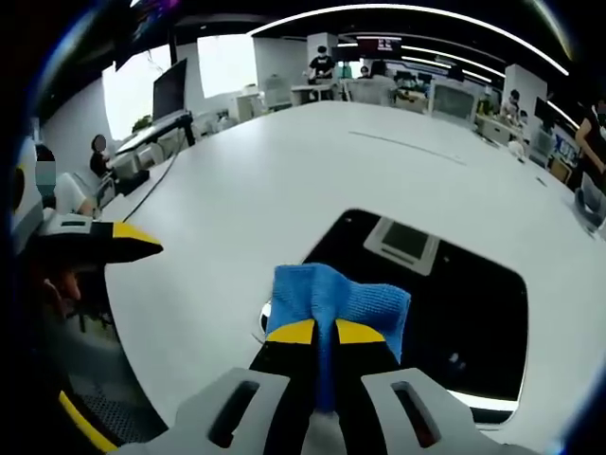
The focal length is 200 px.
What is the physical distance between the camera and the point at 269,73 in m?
4.186

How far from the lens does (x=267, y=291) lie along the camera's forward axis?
0.155 m

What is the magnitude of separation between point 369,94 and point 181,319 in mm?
2112

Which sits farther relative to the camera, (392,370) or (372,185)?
(372,185)

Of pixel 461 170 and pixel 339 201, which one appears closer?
pixel 339 201

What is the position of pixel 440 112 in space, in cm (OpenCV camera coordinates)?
(103.9, -99.0, 120.1)

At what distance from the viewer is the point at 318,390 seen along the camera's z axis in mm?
77

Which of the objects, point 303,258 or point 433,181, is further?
point 433,181

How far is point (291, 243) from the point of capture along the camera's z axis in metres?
0.193

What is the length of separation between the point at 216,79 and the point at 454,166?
5392 mm

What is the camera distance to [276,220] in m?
0.219

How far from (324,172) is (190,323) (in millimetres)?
262

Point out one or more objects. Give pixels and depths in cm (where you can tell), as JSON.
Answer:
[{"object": "mirror", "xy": [474, 314]}, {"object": "blue cleaning cloth", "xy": [341, 296], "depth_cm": 11.8}]

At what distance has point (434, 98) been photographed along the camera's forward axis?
1216mm

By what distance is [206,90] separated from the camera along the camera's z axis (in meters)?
3.341

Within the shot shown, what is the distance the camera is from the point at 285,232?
0.668ft

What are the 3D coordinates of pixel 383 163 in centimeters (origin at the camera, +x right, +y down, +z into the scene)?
(11.6, -11.6, 31.4)

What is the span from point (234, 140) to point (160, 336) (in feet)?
1.656
